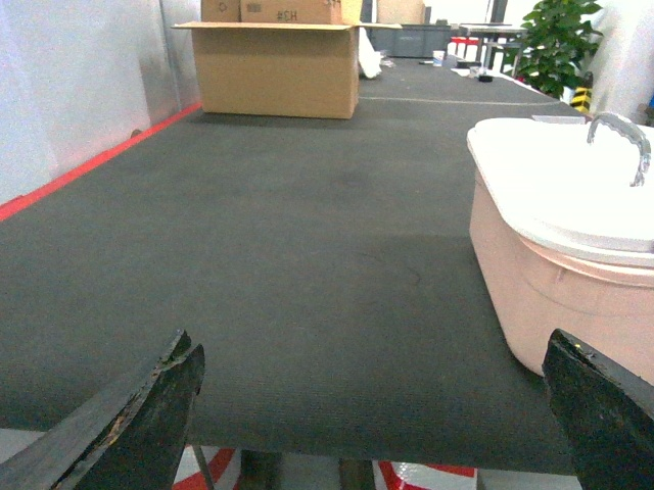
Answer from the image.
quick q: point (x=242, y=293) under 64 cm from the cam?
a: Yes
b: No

a

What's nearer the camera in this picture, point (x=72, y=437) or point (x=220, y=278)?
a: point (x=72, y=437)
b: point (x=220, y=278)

a

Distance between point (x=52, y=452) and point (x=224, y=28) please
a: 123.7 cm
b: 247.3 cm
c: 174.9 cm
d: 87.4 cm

a

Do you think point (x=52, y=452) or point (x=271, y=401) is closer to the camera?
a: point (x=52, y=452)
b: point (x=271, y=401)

a

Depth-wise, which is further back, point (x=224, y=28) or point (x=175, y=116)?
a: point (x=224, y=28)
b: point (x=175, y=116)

b

